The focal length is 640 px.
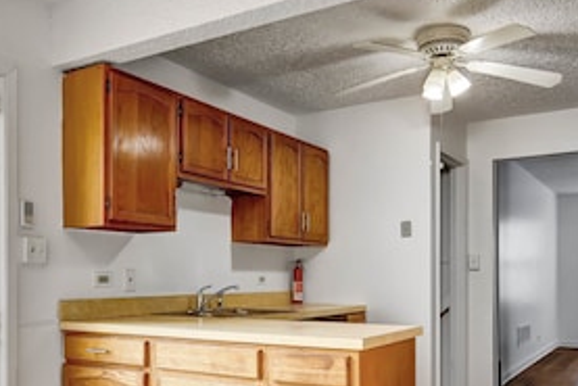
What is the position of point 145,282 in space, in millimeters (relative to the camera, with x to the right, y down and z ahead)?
(-828, 518, 3578)

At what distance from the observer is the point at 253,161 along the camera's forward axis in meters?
4.12

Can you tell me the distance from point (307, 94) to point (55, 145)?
203cm

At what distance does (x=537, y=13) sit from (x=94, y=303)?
262 centimetres

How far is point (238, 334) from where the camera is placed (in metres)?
2.51

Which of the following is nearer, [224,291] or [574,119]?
[224,291]

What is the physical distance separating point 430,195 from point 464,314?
1302 mm

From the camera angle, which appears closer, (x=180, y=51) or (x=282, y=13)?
(x=282, y=13)

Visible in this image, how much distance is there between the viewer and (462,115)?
5211mm

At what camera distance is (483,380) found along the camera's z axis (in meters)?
5.22

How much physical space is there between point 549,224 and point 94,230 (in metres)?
7.34

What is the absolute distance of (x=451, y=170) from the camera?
551 cm

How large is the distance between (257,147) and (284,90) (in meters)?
0.55

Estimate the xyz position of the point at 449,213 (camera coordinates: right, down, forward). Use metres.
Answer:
(1.34, 0.19, 5.50)

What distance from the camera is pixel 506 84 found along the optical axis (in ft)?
14.5

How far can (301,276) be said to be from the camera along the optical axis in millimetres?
4971

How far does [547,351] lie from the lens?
27.7 ft

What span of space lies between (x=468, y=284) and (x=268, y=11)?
3.57m

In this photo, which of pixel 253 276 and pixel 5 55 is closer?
pixel 5 55

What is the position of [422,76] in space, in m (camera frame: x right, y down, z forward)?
(0.83, -0.72, 4.15)

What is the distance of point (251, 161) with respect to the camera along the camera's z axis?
13.4ft

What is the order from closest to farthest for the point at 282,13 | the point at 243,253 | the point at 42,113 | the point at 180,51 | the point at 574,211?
the point at 282,13 < the point at 42,113 < the point at 180,51 < the point at 243,253 < the point at 574,211

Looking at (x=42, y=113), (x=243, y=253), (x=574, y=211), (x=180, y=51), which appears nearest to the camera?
(x=42, y=113)
